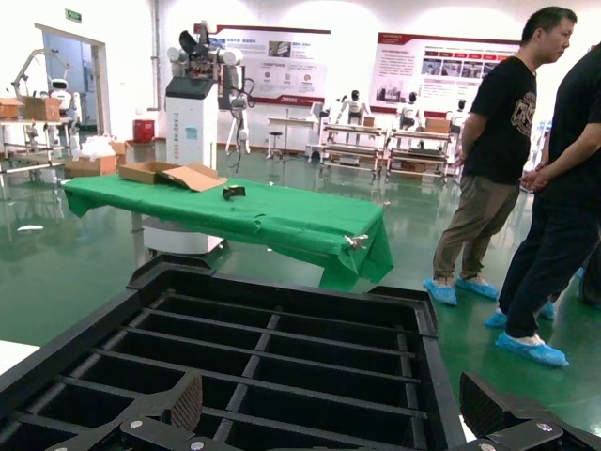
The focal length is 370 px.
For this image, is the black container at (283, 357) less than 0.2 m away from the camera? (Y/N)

N

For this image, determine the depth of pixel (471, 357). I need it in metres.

1.72

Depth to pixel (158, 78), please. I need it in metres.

7.27

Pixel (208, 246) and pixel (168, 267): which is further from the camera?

pixel (208, 246)

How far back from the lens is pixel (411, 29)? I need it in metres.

6.02

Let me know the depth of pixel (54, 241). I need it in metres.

2.66

